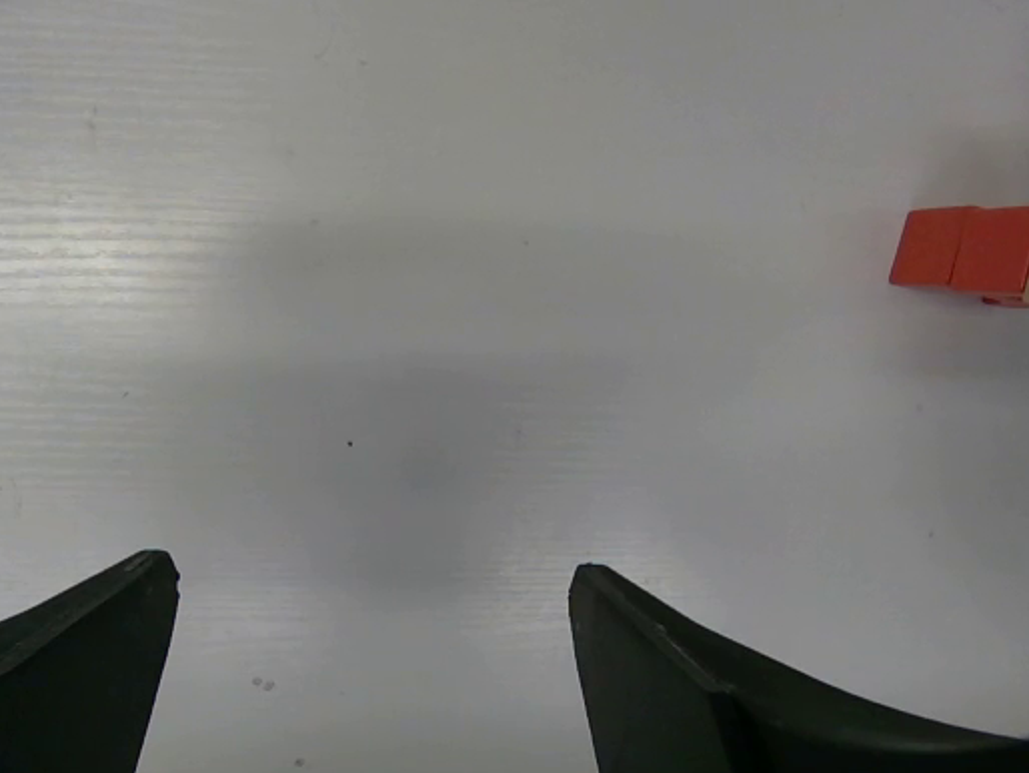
Width across the red-orange block at (931, 229), please. A rough figure will do.
My estimate is 24 millimetres.
Give the depth of the red-orange block at (931, 229) relative to the camera. A rough figure will do.
308 millimetres or so.
